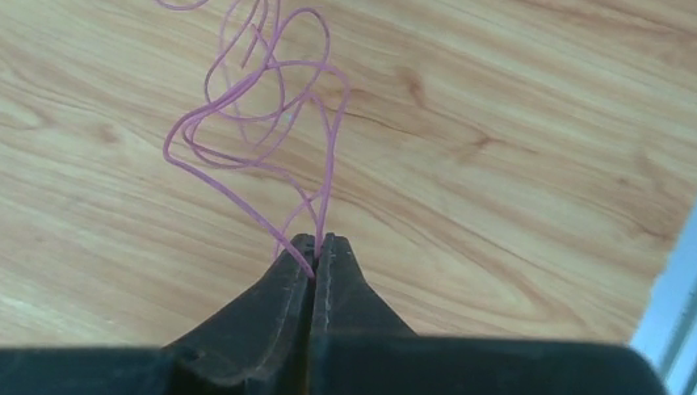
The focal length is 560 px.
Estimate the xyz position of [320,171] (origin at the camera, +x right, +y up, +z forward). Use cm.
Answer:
(-1.3, 1.2, 25.8)

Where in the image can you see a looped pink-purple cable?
(257,95)

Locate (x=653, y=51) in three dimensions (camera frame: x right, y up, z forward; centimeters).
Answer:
(13.7, 6.6, 25.3)

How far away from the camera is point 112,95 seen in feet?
0.829

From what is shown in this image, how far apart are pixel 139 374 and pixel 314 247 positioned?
0.320 feet

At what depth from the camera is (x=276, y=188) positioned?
0.848ft

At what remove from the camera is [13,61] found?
25.0 centimetres

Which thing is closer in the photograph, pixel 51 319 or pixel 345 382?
pixel 345 382

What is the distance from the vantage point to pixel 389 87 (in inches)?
9.98

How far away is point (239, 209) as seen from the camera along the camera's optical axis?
0.852 ft

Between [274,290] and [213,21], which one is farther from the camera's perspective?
[213,21]

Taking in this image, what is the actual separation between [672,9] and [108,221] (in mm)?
274

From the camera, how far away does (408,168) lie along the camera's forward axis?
258 mm

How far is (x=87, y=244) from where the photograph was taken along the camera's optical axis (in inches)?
10.27

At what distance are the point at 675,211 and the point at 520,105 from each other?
0.088m

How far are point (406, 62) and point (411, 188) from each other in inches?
2.24

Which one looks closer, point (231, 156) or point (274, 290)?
point (274, 290)

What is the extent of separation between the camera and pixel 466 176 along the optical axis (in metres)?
0.259
